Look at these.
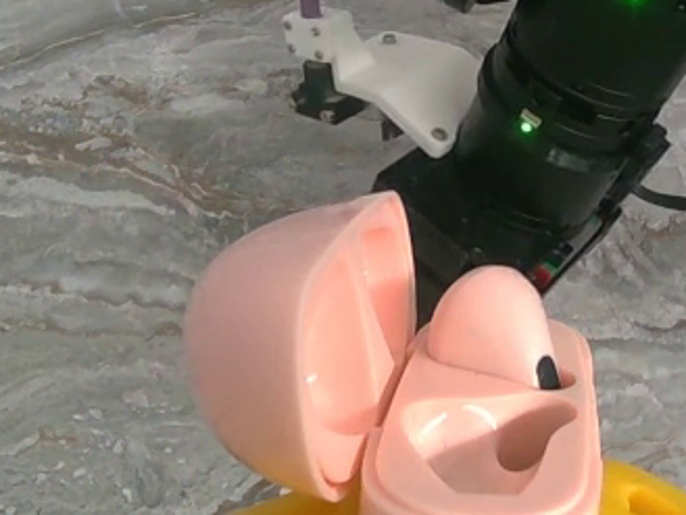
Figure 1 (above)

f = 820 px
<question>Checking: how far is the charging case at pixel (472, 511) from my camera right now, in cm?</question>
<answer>6.2 centimeters.</answer>
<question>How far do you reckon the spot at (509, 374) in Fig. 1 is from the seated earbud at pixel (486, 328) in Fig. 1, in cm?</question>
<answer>0.5 centimeters.</answer>
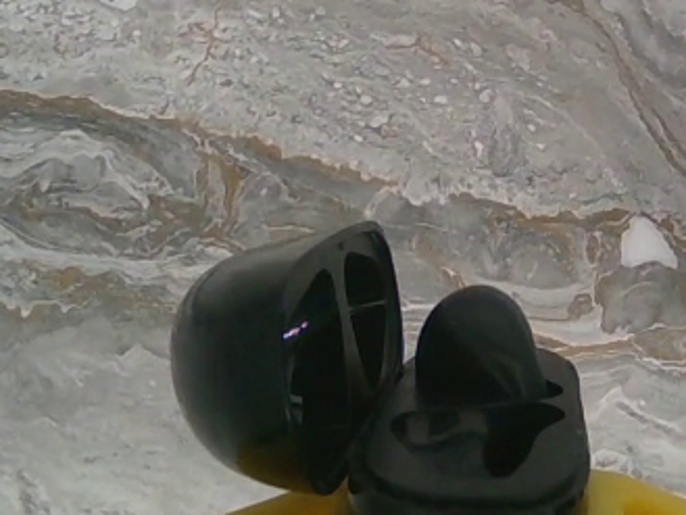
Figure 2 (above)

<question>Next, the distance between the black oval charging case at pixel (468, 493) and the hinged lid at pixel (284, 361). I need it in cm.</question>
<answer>1.7 centimeters.</answer>
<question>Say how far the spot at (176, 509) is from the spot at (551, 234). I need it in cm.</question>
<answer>13.3 centimeters.</answer>
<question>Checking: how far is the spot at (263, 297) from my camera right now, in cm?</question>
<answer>6.9 centimeters.</answer>
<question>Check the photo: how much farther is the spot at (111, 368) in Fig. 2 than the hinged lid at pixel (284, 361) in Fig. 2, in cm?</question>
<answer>15.0 centimeters.</answer>
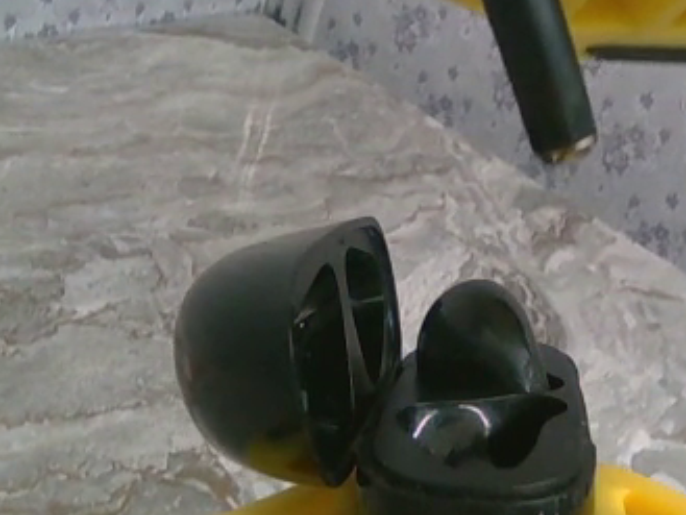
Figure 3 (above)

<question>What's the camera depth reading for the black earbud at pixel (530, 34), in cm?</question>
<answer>6.2 centimeters.</answer>
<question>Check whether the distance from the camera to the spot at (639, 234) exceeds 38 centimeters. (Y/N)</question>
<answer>Y.</answer>
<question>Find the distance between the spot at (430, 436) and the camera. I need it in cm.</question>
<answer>7.0 centimeters.</answer>
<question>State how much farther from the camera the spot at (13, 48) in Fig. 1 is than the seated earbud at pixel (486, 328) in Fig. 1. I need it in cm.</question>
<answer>37.5 centimeters.</answer>
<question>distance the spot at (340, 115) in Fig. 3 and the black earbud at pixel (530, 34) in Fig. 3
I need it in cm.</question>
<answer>58.5 centimeters.</answer>
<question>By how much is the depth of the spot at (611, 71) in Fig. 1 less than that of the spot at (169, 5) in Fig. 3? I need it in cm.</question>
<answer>50.5 centimeters.</answer>
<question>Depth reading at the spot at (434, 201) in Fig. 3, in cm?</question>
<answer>57.0 centimeters.</answer>
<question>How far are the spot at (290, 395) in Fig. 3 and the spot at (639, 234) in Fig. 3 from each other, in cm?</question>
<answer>67.1 centimeters.</answer>
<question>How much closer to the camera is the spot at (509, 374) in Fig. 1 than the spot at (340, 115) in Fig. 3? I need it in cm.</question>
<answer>56.0 centimeters.</answer>
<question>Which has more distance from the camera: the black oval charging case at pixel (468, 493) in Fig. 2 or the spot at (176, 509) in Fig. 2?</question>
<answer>The spot at (176, 509) in Fig. 2.</answer>
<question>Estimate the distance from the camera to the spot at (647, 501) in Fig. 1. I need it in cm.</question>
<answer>7.7 centimeters.</answer>
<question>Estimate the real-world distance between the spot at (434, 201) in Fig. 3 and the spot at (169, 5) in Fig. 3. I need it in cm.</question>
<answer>32.1 centimeters.</answer>
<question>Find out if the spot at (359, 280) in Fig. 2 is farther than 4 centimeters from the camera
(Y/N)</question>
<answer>Y.</answer>
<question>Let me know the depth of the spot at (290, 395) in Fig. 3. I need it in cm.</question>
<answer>6.4 centimeters.</answer>
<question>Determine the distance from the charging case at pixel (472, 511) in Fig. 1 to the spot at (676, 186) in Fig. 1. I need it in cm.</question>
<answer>46.1 centimeters.</answer>
